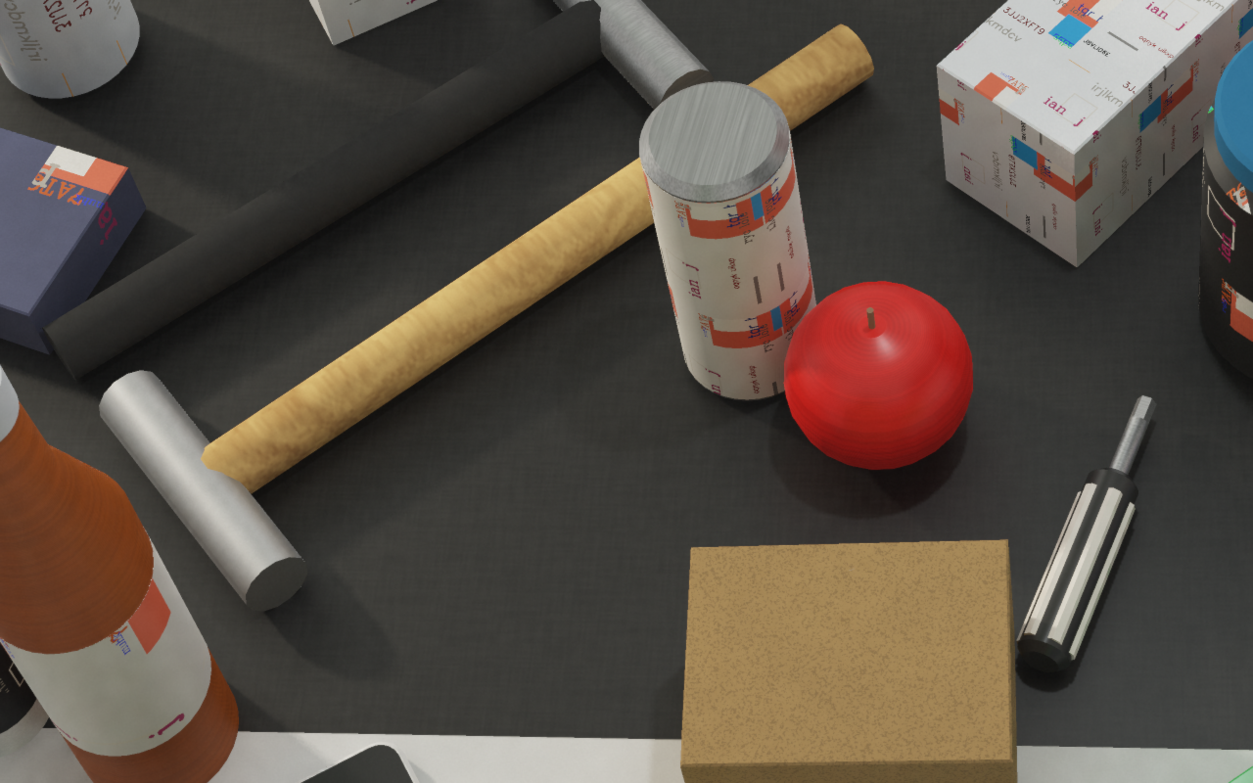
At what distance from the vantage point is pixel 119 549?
969mm

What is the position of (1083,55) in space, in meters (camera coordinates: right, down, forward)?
(0.170, -0.125, 1.114)

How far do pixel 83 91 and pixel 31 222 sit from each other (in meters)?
0.087

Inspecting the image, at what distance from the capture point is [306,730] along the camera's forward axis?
108.5 centimetres

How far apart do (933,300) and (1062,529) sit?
0.313 ft

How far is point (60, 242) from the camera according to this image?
46.86 inches

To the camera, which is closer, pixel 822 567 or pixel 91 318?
pixel 822 567

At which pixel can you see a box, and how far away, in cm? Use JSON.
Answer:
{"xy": [851, 664], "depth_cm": 99.4}

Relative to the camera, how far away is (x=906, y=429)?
1.069m

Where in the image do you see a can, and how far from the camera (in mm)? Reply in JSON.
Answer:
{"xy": [729, 233], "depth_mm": 1044}

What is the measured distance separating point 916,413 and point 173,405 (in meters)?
0.289

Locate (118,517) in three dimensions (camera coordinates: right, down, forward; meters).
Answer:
(-0.165, 0.041, 0.971)

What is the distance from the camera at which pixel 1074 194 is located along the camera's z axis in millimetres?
1110

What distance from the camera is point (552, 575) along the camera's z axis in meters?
1.107

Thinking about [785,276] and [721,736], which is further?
[785,276]

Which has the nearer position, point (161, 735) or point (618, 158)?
point (161, 735)

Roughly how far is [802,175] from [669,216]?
0.517 ft

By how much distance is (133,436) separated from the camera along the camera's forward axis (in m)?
1.140

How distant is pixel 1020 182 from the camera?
113.6 centimetres
